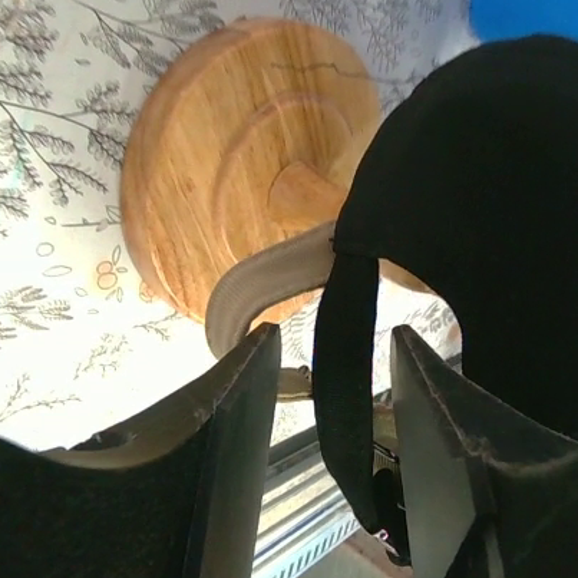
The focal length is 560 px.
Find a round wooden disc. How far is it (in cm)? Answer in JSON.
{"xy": [267, 96], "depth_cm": 23.3}
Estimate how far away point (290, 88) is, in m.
0.239
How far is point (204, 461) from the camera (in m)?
0.072
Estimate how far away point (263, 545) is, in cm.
43.2
